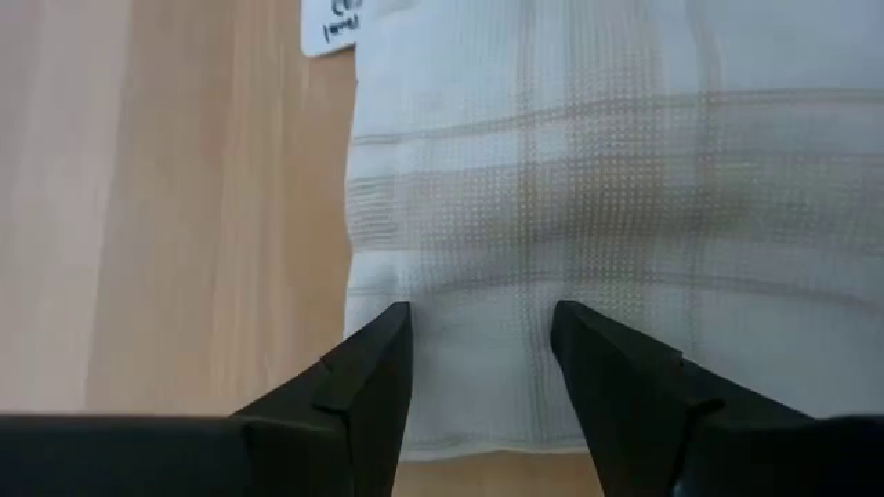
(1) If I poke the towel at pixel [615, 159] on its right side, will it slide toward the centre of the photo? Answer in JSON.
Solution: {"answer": "yes"}
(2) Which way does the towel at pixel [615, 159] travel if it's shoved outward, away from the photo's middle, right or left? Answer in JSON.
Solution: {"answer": "right"}
